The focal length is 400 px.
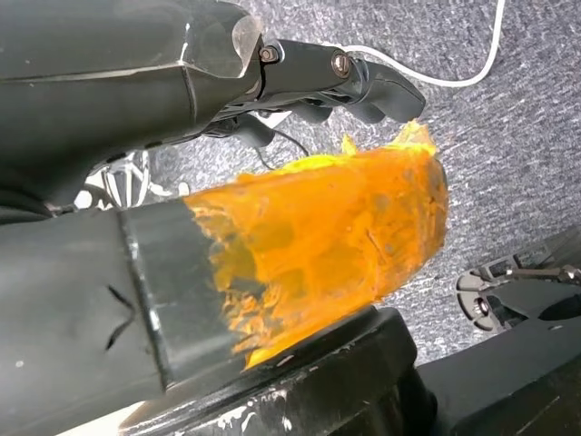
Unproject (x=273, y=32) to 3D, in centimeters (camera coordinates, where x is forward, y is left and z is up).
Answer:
(71.8, 3.0, 33.7)

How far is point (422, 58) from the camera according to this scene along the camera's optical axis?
1.807 feet

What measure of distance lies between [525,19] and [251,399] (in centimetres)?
55.7

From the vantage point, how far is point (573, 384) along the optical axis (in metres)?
0.112

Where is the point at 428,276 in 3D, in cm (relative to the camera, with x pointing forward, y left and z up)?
(57.9, -20.9, -8.8)

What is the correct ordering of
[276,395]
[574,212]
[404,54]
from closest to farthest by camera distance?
[276,395]
[574,212]
[404,54]

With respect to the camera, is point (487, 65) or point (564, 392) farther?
point (487, 65)

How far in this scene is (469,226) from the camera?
531 mm

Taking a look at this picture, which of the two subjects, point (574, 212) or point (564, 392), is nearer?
point (564, 392)

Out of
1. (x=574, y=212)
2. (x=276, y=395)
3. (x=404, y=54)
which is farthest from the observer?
(x=404, y=54)

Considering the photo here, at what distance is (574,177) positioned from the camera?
443 millimetres

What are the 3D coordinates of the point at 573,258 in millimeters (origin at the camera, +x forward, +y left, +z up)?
(439, -335, -48)

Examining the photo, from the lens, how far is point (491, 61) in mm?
490

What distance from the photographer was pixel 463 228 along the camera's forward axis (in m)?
0.537

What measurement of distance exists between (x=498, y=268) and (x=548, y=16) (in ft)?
1.032

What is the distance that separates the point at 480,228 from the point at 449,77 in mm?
213

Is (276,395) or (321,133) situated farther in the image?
(321,133)

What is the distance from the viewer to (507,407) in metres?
0.107

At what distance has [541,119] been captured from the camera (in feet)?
1.513

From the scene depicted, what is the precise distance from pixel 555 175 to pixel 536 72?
0.426ft

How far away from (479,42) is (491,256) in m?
0.286

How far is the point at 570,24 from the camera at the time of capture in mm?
434

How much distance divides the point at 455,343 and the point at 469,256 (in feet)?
0.444
